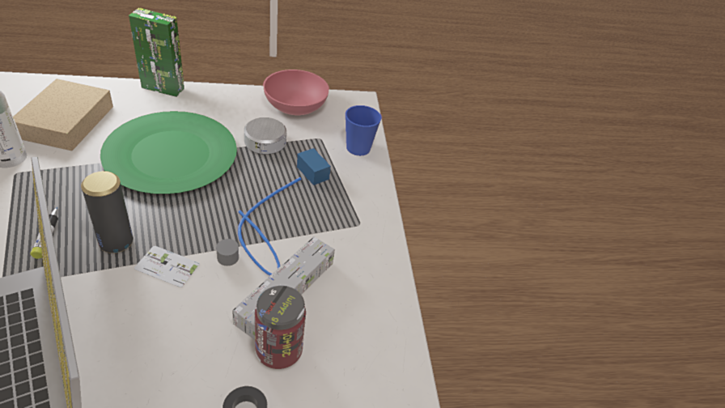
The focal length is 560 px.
Looking at the block at (313, 166) and the cylinder at (227, 252), the one further back is the block.
Measured from the camera, the card at (167, 266) is 88.9 centimeters away.
The depth of the box at (63, 114) is 106.2 centimeters.
The surface at (424, 342) sits 85.1 centimeters from the camera.
From the cylinder at (227, 252) to the block at (313, 166) it is 25.2 centimeters.
Along the camera's viewing axis, the surface at (370, 375) is 80.0 centimeters out.
The surface at (696, 360) has a depth from the camera of 181.0 centimeters.
